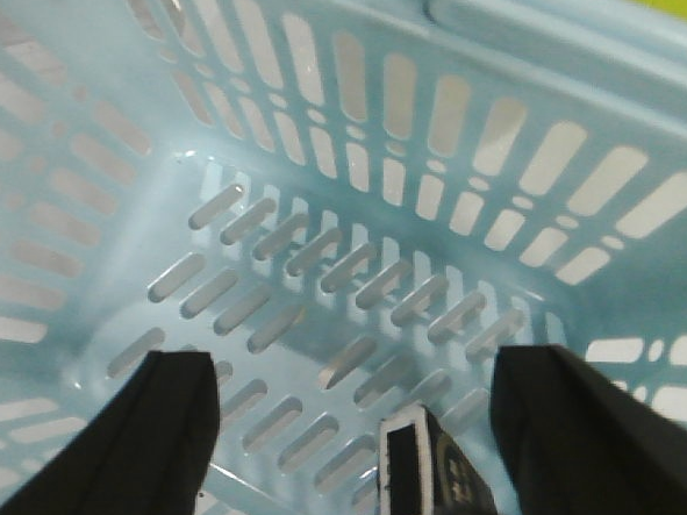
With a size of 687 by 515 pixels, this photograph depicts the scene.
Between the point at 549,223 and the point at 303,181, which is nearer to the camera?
the point at 549,223

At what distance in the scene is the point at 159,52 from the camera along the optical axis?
0.854 ft

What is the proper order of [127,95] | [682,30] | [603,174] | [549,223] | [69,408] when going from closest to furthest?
1. [682,30]
2. [603,174]
3. [549,223]
4. [127,95]
5. [69,408]

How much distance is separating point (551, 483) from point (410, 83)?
5.64 inches

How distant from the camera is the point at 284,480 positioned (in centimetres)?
30.1

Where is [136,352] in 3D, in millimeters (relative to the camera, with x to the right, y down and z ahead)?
(-115, 53, 323)

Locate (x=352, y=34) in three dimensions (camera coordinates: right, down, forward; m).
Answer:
(0.003, -0.072, 0.183)

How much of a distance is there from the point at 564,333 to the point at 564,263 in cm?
5.3

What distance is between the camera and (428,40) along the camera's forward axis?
0.554ft

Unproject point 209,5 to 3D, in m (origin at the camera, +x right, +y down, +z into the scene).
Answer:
(-0.049, -0.092, 0.207)

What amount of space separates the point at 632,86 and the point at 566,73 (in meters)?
0.017

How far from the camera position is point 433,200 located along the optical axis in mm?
276

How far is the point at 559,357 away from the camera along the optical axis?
0.343 ft

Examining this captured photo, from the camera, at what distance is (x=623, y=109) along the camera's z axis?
159 mm

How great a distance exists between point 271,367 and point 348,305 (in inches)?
2.13

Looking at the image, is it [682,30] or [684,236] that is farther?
[684,236]

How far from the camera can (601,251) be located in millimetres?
242

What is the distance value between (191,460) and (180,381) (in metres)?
0.013

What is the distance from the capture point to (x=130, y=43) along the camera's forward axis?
9.99 inches

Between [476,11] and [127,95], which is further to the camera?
[127,95]

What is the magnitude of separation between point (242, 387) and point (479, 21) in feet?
0.750

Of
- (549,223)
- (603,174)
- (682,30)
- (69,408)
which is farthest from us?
(69,408)

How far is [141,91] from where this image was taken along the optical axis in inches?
11.17
